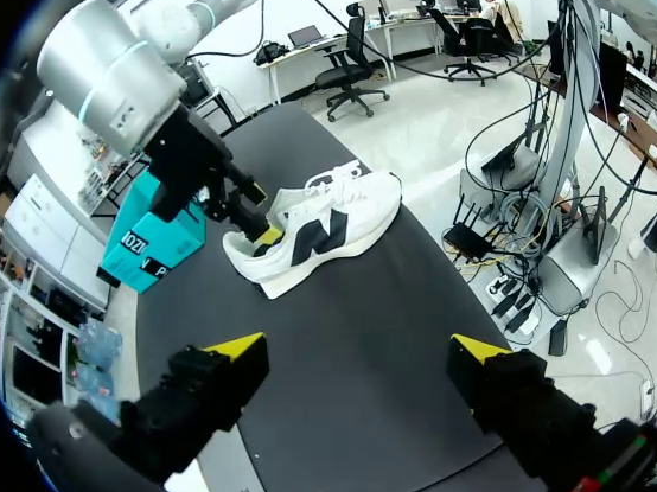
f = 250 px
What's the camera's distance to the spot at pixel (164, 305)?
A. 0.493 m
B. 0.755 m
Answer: A.
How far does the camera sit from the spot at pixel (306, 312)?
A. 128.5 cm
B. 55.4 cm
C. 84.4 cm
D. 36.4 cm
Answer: D.
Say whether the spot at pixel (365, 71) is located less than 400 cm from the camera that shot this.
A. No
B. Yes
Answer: B.
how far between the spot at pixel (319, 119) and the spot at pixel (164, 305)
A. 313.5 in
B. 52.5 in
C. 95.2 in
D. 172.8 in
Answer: C.
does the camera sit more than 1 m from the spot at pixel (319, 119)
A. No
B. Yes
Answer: B.
